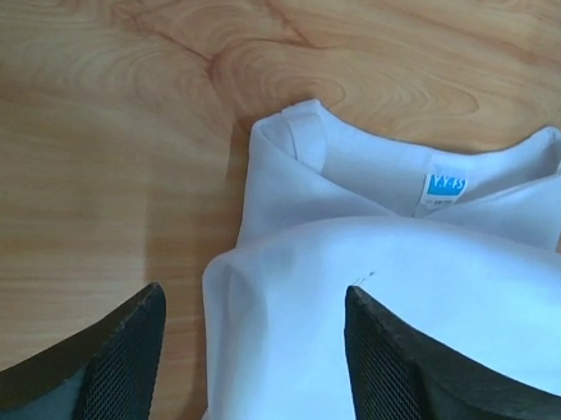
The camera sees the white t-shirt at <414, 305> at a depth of 18.9 cm.
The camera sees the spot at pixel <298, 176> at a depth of 17.9 cm.
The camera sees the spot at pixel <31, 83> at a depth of 14.8 cm.
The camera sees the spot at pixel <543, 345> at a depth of 21.9 cm.
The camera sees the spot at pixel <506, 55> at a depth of 26.4 cm.
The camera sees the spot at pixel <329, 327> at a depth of 17.8 cm.
